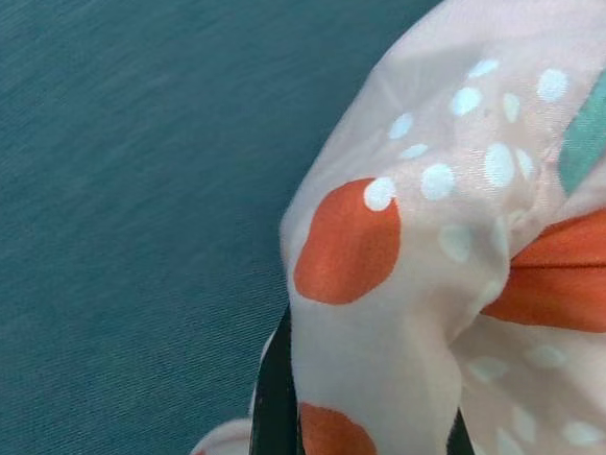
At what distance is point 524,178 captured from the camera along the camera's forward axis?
6.9cm

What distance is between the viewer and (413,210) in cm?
6.2

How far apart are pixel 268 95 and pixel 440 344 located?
14.8cm

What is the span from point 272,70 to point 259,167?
0.04 metres

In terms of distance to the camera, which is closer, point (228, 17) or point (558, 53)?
point (558, 53)

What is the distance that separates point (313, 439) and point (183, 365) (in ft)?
0.42

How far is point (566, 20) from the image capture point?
0.08 m

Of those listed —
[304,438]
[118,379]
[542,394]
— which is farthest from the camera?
[118,379]

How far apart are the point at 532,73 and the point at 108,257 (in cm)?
16.8

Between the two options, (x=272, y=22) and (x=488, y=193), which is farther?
(x=272, y=22)

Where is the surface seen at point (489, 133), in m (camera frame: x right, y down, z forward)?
(0.030, -0.015, 0.068)

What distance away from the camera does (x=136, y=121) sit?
185 mm

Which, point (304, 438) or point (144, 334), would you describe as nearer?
point (304, 438)

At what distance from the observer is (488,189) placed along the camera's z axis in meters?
0.06

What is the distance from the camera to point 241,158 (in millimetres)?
184

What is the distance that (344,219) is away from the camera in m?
0.06

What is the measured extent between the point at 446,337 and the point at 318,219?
2.7 cm

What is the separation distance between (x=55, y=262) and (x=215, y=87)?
102mm

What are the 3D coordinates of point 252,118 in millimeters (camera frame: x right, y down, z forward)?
(-22, -48, 185)

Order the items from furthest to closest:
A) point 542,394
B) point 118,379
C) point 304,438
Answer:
point 118,379, point 542,394, point 304,438

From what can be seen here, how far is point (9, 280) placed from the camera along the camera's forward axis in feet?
0.59

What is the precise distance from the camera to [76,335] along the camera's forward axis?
177mm

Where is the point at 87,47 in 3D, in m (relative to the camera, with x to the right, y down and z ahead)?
(-0.097, -0.081, 0.187)
